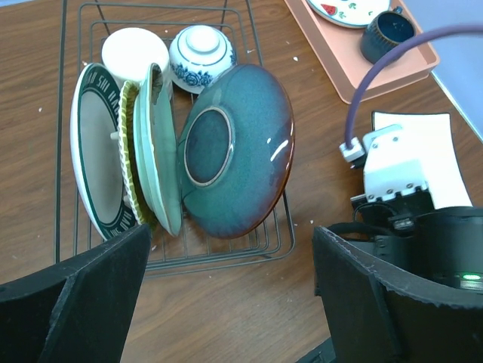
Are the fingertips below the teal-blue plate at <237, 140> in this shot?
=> Yes
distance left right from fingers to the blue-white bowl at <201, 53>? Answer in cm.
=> Left by 5.6 cm
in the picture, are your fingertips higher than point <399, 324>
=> Yes
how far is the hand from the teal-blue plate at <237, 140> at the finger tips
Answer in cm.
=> Roughly 17.8 cm
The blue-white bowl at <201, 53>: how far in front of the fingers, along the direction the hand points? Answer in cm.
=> Roughly 35.5 cm
